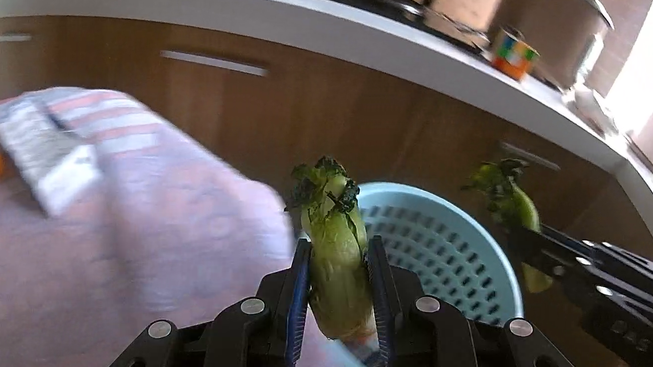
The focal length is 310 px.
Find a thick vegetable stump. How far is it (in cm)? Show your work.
Position in the image: (336, 256)
Opposite edges: (311, 254), (367, 246)
Apparent span = sqrt((367 - 311)**2 + (254 - 246)**2) = 57 px
Physical span ~ 2.1 cm
Distance = focal length * physical span / apparent span = 310 * 2.1 / 57 = 11.4 cm
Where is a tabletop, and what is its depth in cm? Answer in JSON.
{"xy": [92, 266], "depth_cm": 14.5}
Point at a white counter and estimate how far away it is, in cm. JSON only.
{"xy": [241, 7], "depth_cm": 29.9}
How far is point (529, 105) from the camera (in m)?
0.37
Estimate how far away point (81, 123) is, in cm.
21.4
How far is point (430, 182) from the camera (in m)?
0.49
